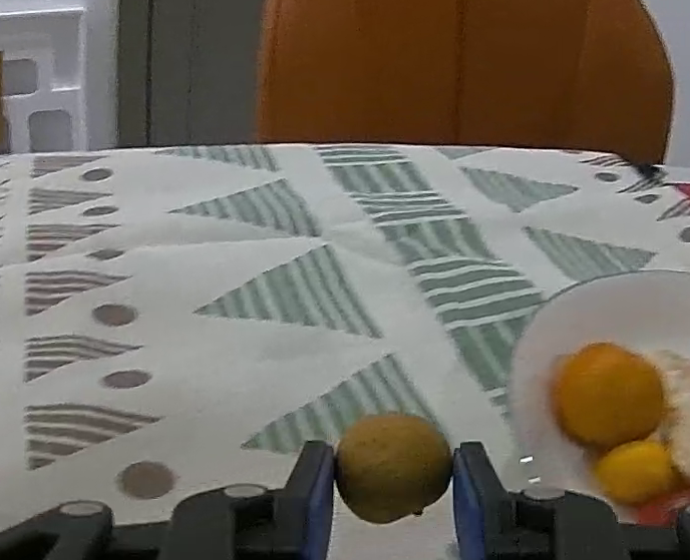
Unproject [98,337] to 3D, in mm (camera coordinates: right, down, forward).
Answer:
(-101, 23, 295)

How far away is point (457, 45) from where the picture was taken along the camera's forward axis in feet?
2.442

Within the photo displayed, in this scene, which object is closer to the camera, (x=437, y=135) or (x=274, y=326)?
(x=274, y=326)

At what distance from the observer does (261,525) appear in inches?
4.10

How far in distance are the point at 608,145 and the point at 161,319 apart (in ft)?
2.021

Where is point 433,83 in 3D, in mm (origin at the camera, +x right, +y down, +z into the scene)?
(88, -200, 737)

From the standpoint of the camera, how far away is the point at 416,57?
2.346ft

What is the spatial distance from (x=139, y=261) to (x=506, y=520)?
26.9 centimetres

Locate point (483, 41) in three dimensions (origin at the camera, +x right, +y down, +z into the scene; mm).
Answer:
(144, -253, 751)

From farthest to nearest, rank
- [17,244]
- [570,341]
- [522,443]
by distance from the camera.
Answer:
[17,244] → [570,341] → [522,443]

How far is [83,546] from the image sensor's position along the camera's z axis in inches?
3.35

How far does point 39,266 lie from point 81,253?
0.074 feet

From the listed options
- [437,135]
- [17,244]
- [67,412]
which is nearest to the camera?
[67,412]

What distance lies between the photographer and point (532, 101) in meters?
0.778

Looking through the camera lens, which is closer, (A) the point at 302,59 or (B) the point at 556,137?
(A) the point at 302,59

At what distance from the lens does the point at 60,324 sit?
0.981ft

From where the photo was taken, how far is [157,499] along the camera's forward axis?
23.2cm

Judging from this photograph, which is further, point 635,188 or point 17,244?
point 635,188

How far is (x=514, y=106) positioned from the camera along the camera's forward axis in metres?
0.779

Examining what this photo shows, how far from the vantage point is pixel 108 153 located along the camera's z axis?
446 millimetres

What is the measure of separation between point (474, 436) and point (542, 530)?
172 millimetres

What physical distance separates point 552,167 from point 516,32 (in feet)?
1.048

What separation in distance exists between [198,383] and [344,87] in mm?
434
